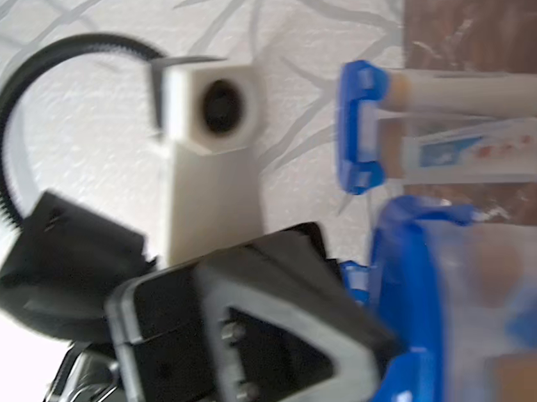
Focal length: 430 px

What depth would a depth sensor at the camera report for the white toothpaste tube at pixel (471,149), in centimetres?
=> About 27.6 centimeters from the camera.
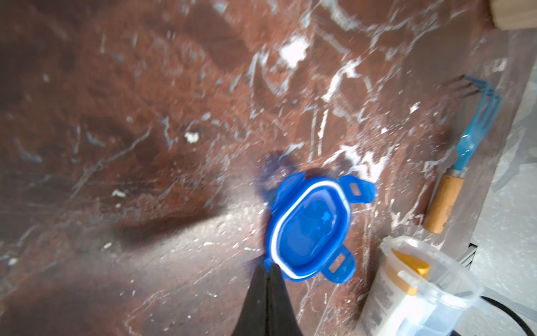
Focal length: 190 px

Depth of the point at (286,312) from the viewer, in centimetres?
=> Estimated at 6.5 centimeters.
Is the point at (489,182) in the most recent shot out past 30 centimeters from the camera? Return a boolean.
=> true
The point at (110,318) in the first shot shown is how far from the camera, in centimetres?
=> Roughly 17.7 centimeters.
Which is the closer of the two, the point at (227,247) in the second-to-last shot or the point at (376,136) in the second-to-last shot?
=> The point at (227,247) in the second-to-last shot.
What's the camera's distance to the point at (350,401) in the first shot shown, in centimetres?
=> Roughly 12.7 centimeters from the viewpoint.
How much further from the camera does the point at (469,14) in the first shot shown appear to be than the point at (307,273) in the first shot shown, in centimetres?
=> By about 27.9 centimeters.
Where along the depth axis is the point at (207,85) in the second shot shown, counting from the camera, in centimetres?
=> I'd say 9.7 centimeters.
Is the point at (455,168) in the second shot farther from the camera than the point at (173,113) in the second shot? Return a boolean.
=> true
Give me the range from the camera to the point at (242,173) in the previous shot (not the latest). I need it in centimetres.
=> Roughly 19.2 centimeters from the viewpoint.
